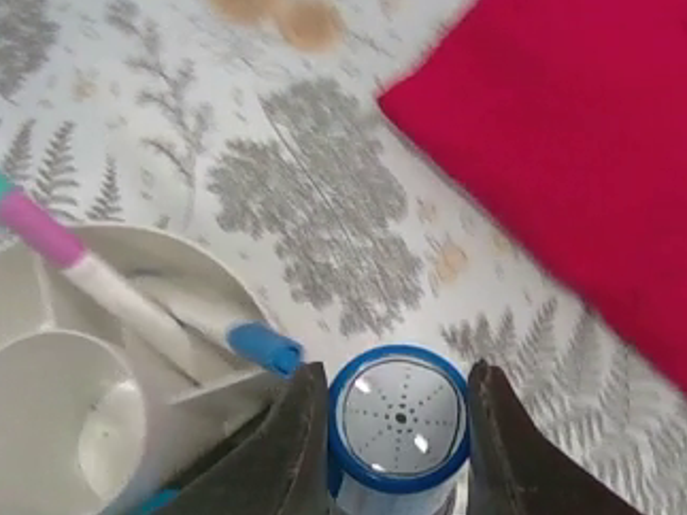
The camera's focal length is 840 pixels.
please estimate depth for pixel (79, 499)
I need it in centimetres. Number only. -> 34.3
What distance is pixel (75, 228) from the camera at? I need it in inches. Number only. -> 12.0
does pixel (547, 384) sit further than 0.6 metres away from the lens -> no
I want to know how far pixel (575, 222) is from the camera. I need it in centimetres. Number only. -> 36.2
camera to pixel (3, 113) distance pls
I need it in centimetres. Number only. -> 43.0
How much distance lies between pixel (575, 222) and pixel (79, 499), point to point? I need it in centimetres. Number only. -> 23.7
